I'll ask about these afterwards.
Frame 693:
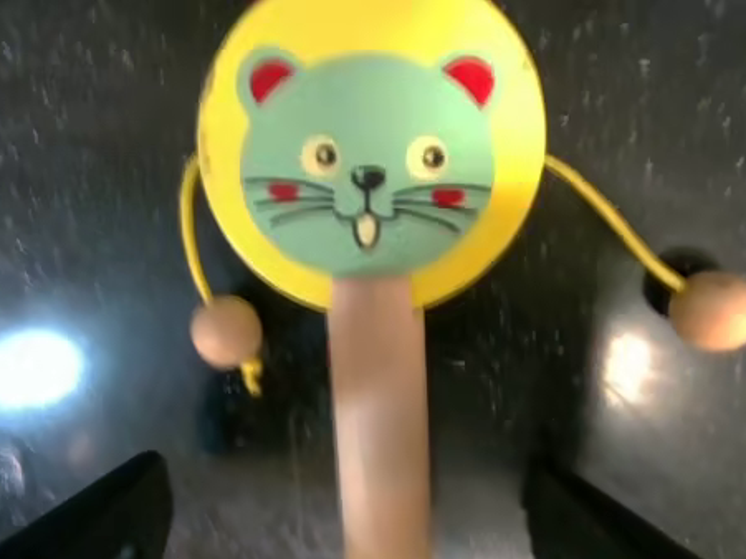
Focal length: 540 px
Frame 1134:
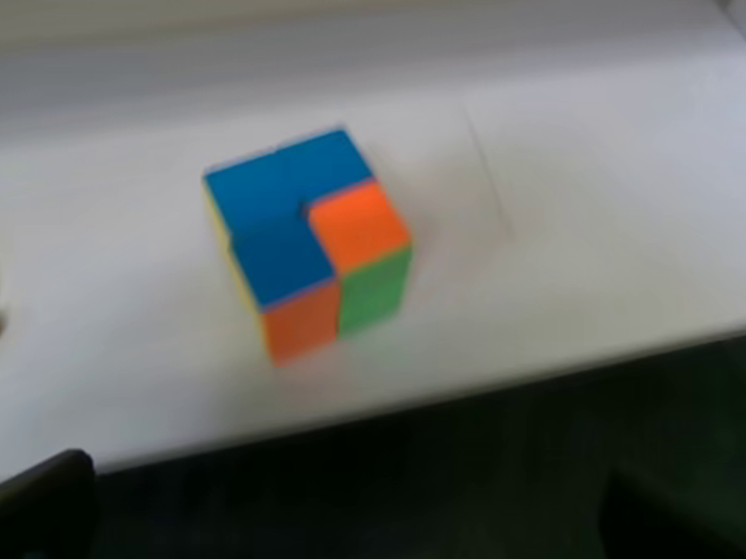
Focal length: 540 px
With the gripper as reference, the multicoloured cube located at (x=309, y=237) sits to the left.
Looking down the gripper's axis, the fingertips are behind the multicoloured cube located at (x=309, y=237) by 8.4cm.
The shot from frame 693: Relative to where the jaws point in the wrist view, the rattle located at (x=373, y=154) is 5.7cm up.
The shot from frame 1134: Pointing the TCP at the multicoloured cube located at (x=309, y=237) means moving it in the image up.
